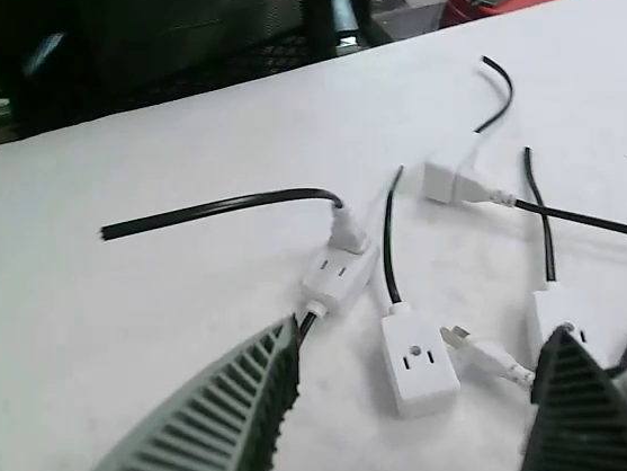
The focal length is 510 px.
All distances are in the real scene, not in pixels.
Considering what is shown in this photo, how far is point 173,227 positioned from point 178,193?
0.038 metres

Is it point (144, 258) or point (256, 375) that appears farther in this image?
point (144, 258)

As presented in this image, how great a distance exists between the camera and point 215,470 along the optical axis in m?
0.083

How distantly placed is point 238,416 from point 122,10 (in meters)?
0.638

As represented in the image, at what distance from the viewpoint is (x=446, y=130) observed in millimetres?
406

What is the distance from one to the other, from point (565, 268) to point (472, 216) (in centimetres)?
6.6

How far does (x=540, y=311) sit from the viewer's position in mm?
262

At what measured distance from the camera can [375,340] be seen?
284 mm

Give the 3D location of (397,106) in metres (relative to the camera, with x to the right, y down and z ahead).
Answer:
(0.073, -0.111, 0.437)

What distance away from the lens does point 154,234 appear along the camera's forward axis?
368mm

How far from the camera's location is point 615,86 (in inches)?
16.37

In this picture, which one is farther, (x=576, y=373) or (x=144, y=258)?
(x=144, y=258)

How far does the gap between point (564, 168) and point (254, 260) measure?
22.7 cm

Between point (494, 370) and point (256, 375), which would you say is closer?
point (256, 375)

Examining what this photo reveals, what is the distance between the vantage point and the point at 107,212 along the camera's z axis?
0.394 metres

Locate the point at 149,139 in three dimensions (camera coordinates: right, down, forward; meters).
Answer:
(-0.146, -0.086, 0.457)

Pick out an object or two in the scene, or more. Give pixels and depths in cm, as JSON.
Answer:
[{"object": "loose plug", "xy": [478, 352], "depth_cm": 26.2}, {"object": "white fitting", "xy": [450, 180], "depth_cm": 33.1}]

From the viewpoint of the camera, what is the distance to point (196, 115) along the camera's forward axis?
1.553 feet
